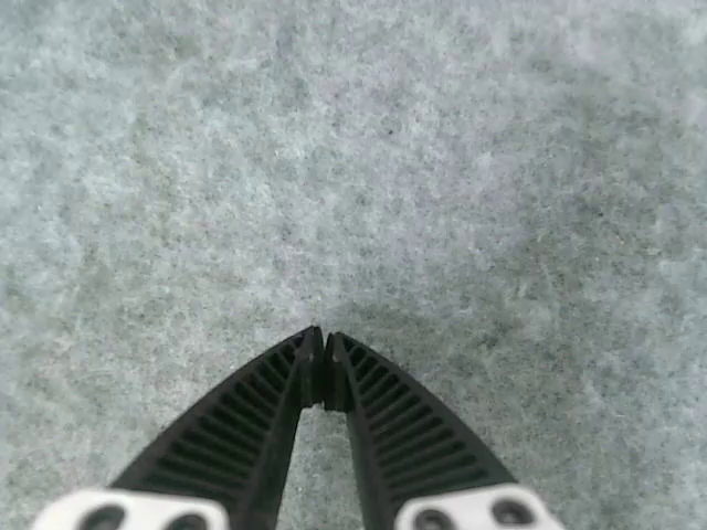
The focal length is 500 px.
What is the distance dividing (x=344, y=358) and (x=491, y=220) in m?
0.062

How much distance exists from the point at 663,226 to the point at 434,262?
0.069 m

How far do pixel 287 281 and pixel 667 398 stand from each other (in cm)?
11.3

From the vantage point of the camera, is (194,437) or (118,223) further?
(118,223)

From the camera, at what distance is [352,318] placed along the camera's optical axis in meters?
0.139

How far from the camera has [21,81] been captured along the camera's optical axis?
0.138 meters

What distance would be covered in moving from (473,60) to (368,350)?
0.302ft

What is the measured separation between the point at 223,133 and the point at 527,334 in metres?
0.103

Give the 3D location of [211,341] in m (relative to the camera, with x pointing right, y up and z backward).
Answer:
(-0.037, -0.023, -0.136)

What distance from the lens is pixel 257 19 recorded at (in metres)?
0.145

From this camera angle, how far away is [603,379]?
14.3 cm

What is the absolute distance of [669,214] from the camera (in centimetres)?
14.9

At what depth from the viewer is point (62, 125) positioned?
0.138 m

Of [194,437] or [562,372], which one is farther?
[562,372]

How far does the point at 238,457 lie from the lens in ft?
0.284

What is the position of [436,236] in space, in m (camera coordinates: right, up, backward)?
(0.025, 0.006, -0.142)

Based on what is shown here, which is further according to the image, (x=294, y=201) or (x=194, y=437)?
(x=294, y=201)

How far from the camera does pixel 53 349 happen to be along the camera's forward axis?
0.132 metres

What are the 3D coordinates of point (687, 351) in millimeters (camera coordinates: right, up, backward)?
(98, -27, -145)

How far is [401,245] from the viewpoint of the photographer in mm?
142

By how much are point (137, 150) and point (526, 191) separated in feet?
0.362
